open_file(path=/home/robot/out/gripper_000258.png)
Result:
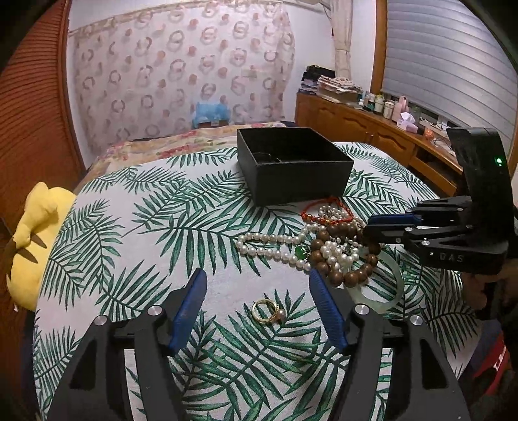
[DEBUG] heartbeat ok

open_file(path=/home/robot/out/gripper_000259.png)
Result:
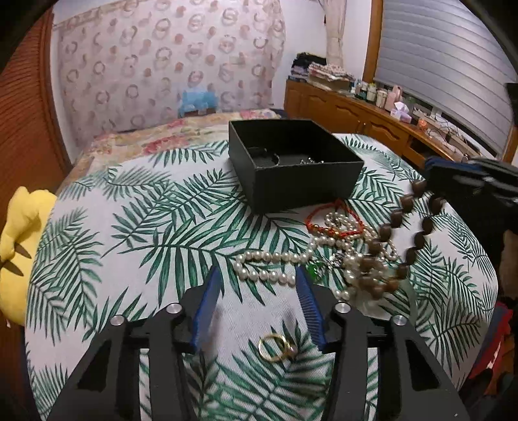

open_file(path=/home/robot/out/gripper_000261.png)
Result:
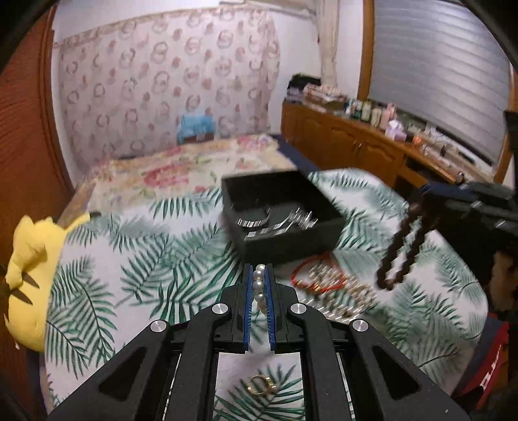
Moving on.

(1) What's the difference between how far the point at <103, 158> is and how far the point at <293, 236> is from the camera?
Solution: 1321 mm.
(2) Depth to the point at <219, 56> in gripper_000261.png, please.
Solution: 1434 mm.
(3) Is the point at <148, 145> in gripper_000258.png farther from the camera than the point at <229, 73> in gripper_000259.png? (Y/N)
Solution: N.
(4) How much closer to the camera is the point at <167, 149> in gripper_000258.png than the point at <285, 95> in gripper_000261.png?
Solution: 877 mm.
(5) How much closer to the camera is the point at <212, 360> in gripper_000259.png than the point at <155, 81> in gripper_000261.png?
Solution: 1232 mm.
